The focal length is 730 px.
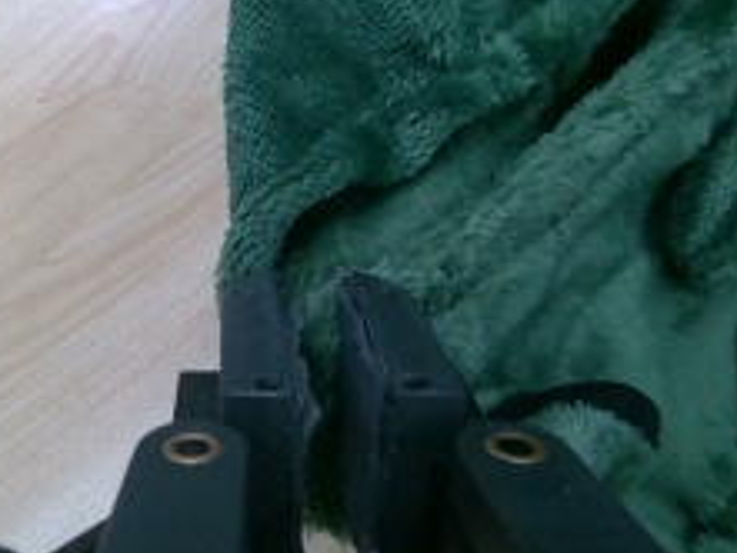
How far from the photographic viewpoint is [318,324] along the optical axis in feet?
0.31

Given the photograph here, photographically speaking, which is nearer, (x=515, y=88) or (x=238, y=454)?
(x=238, y=454)

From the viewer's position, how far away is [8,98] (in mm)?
230

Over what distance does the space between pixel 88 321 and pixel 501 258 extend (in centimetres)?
13.8

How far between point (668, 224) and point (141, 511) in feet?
0.37

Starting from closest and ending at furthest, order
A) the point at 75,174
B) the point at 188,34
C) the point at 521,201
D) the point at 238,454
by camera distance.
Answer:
the point at 238,454, the point at 521,201, the point at 75,174, the point at 188,34

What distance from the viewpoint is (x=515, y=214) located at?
10.3 centimetres

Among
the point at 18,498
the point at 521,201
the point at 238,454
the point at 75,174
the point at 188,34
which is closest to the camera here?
the point at 238,454

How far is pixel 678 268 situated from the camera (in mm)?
136

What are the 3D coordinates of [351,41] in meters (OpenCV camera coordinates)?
(-0.003, -0.034, 0.107)

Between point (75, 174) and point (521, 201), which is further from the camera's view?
point (75, 174)

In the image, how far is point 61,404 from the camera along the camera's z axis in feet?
0.62

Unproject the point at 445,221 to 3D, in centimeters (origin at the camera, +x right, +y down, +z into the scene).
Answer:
(1.0, -0.8, 10.6)

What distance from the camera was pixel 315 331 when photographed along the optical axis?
95mm

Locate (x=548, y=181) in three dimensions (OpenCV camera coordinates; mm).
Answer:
(24, -13, 105)

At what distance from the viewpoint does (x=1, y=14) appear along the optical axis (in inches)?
9.66

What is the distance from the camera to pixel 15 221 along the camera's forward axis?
21.0 cm

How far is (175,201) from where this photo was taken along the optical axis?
0.719ft

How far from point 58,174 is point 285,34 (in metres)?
0.14

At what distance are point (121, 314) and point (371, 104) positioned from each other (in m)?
0.12

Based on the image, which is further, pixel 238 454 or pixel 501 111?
pixel 501 111

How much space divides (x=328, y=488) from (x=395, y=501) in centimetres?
1.7

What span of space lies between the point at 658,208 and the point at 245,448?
0.10 meters
